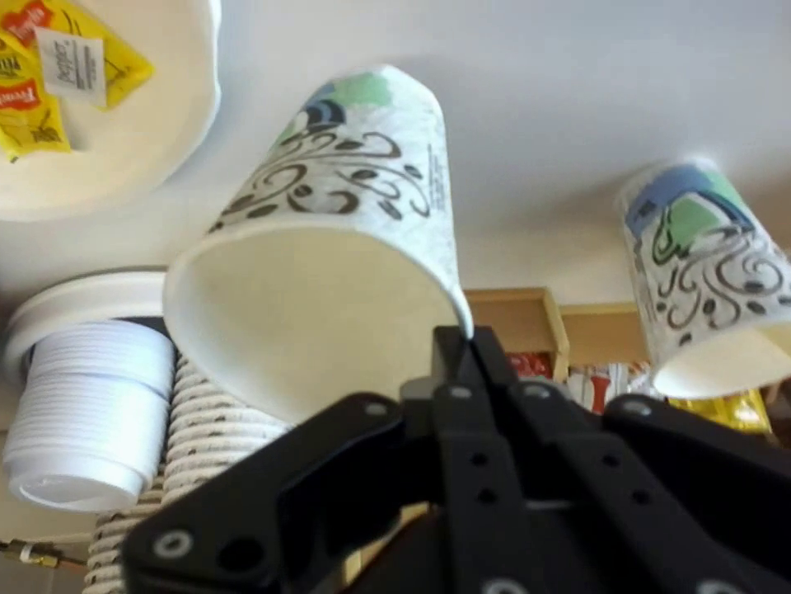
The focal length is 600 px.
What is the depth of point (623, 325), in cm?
45.5
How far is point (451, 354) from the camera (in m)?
0.150
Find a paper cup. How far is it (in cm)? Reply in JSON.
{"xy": [726, 299], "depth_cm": 27.8}
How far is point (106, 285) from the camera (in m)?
0.379
